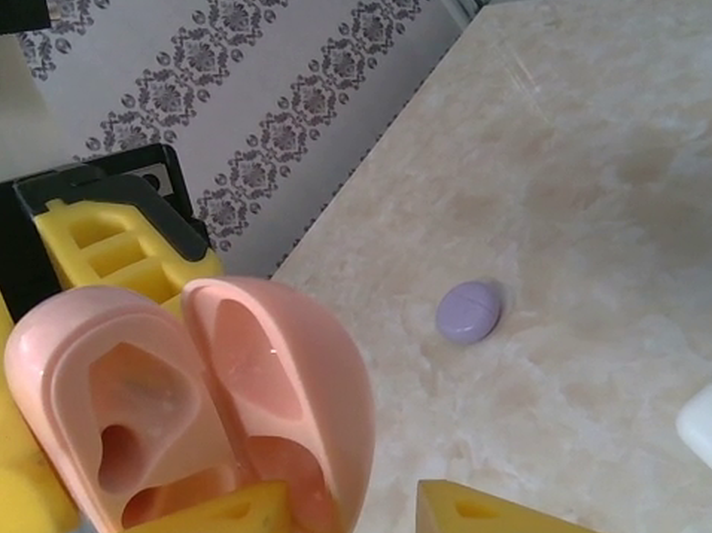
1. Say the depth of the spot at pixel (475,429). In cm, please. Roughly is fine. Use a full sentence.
The range from the camera to the spot at pixel (475,429) is 38 centimeters.
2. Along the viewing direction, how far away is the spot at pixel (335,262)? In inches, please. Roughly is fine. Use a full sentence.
The spot at pixel (335,262) has a depth from the camera of 24 inches.
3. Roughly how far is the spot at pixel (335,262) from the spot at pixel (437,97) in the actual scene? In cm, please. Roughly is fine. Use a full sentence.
Measured point to point, the spot at pixel (335,262) and the spot at pixel (437,97) are 23 centimeters apart.
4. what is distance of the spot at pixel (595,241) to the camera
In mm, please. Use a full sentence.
The spot at pixel (595,241) sits 410 millimeters from the camera.
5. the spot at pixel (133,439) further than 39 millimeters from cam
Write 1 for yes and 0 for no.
1
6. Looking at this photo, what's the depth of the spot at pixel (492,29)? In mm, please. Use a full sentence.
Seen from the camera, the spot at pixel (492,29) lies at a depth of 687 millimeters.
